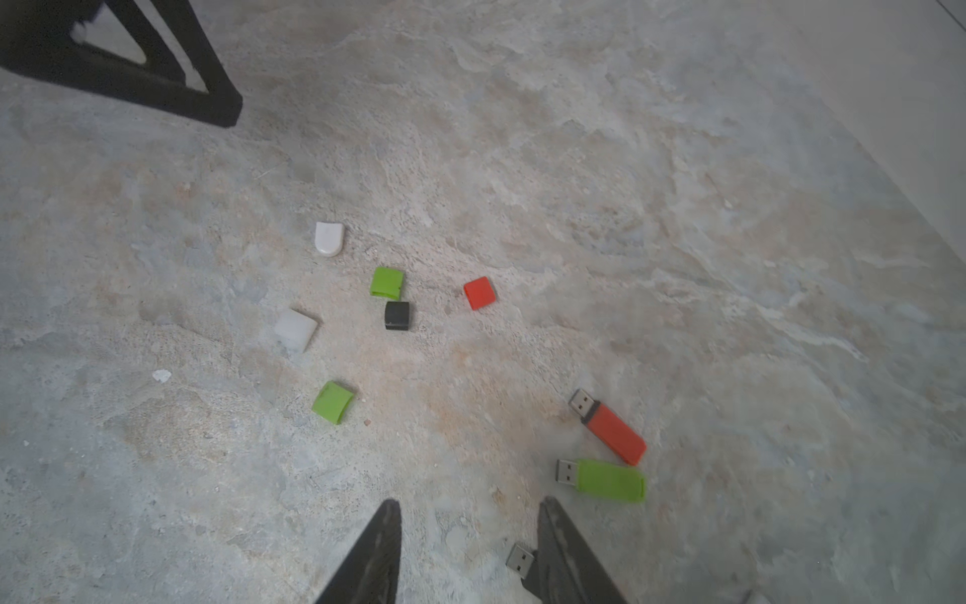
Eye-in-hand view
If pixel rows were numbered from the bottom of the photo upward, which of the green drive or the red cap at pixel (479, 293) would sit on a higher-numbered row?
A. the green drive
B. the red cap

B

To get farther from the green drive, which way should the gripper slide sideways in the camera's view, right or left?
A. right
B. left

B

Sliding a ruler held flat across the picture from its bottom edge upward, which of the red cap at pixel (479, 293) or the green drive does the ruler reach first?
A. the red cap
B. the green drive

B

